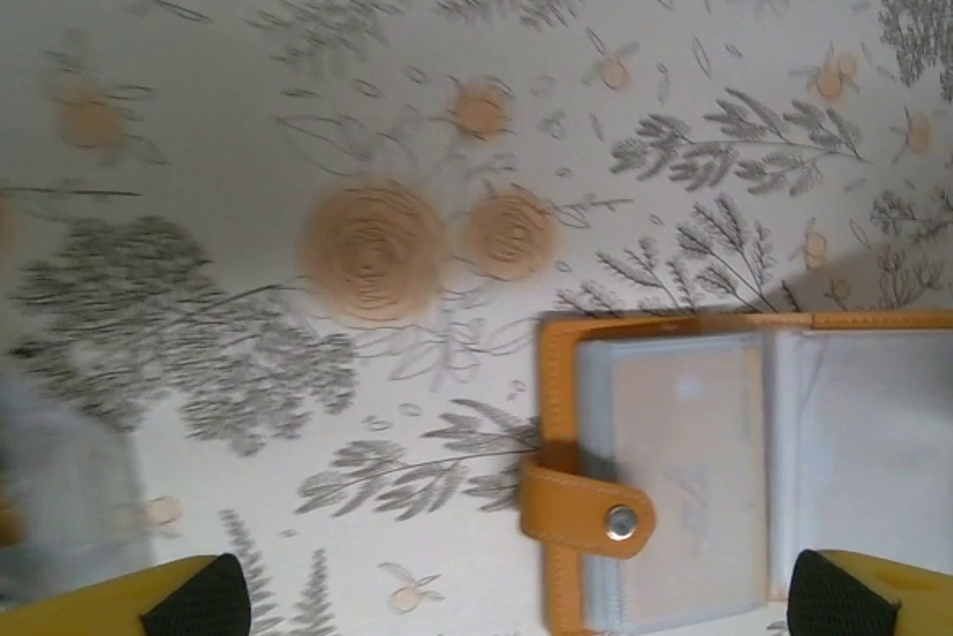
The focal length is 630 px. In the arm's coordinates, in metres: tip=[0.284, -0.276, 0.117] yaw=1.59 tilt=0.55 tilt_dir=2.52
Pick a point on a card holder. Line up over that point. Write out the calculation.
Card holder: at (853, 408)
Spot straight below the gripper: (398, 463)
Offset right in the image ≈ 0.152 m
Offset up in the image ≈ 0.012 m
Image right, in the arm's axes = (cos(yaw), sin(yaw)) = (cos(1.59), sin(1.59)) = (-0.019, 1.000)
Image up, in the arm's axes = (-sin(yaw), cos(yaw)) = (-1.000, -0.019)
Move = offset right × image right + offset up × image up = 0.152 × (-0.019, 1.000) + 0.012 × (-1.000, -0.019) = (-0.015, 0.152) m
New position = tip + move = (0.284, -0.276) + (-0.015, 0.152) = (0.269, -0.124) m
Distance to move = √((-0.015)² + 0.152²) = 0.153 m
Lined up already (within 0.02 m)? 0.153 ≥ 0.02, so no
